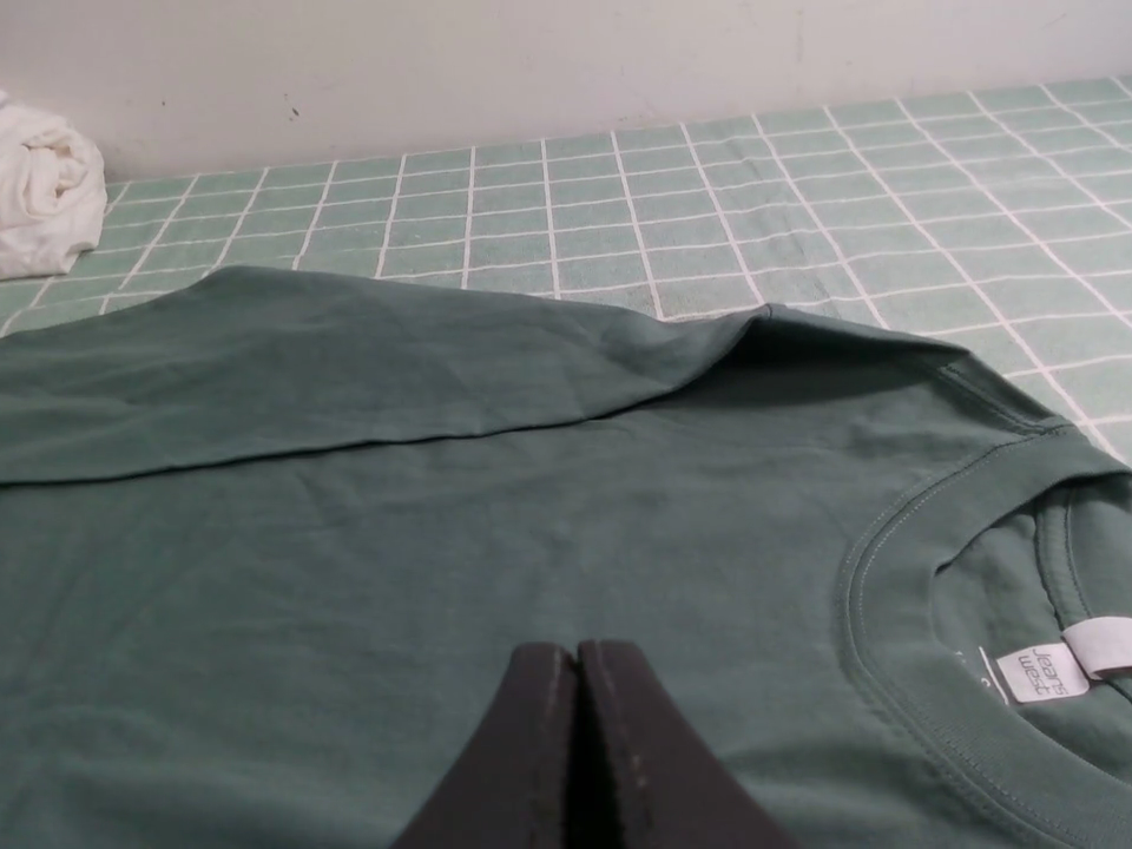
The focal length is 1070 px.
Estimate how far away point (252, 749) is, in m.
0.318
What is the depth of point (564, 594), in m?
0.362
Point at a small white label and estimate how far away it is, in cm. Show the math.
Location: (1040, 670)
Edges: (1008, 682), (1078, 665)
Apparent size = sqrt((1078 - 1008)^2 + (682 - 665)^2) = 72 px
Actual size: about 2.1 cm
Depth = focal length * actual size / apparent size = 1070 * 2.1 / 72 = 31.2 cm
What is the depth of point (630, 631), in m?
0.345
